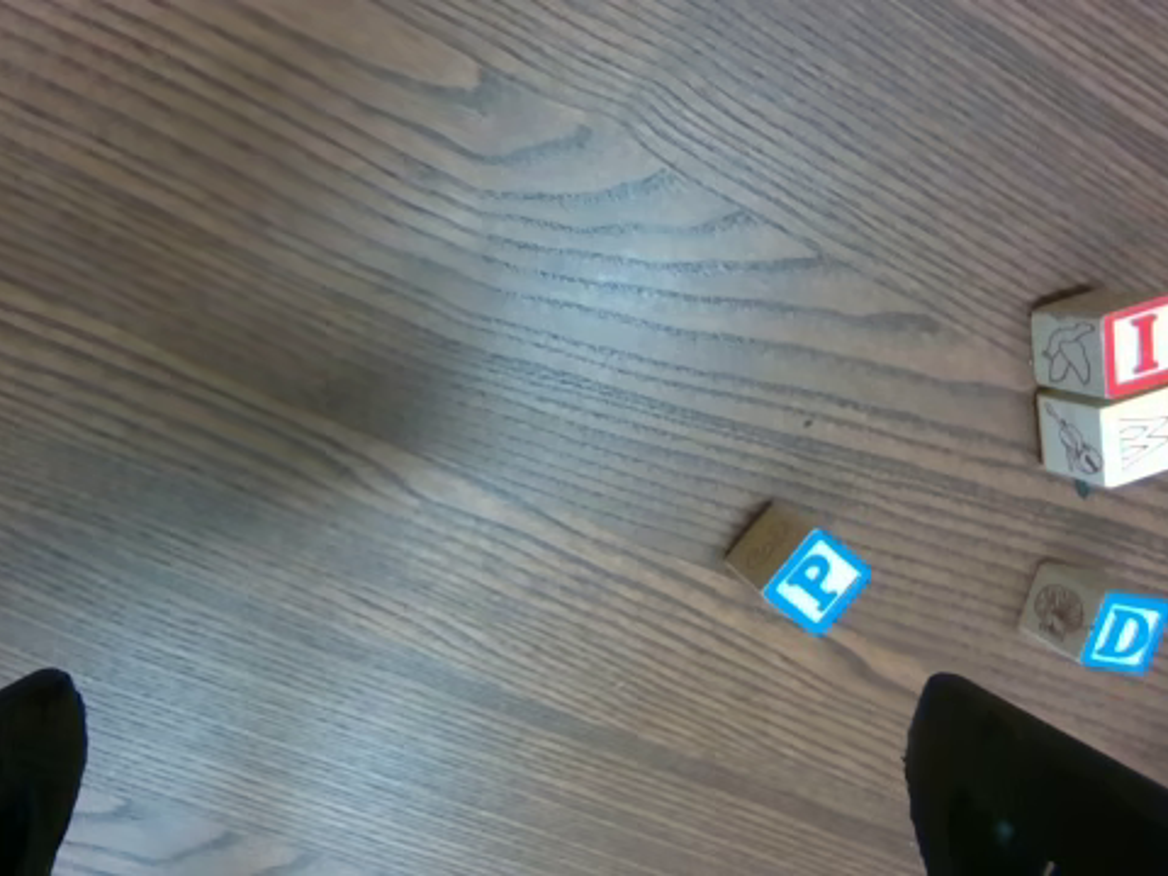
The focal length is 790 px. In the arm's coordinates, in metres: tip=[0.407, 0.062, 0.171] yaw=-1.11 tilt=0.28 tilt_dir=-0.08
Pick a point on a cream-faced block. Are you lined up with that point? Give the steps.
Cream-faced block: pixel (1105, 439)
Where the gripper would land: (405, 426)
Error right in the picture ≈ 0.243 m
Error up in the picture ≈ -0.003 m
Picture right, in the arm's axes = (cos(yaw), sin(yaw)) = (cos(-1.11), sin(-1.11)) = (0.445, -0.896)
Picture up, in the arm's axes = (-sin(yaw), cos(yaw)) = (0.896, 0.445)
Move = error right × picture right + error up × picture up = 0.243 × (0.445, -0.896) + (-0.003) × (0.896, 0.445) = (0.105, -0.219) m
New position = tip + move = (0.407, 0.062) + (0.105, -0.219) = (0.512, -0.157) m
Distance to move = √(0.105² + (-0.219)²) = 0.243 m
Lined up (within 0.02 m)? 0.243 ≥ 0.02, so no
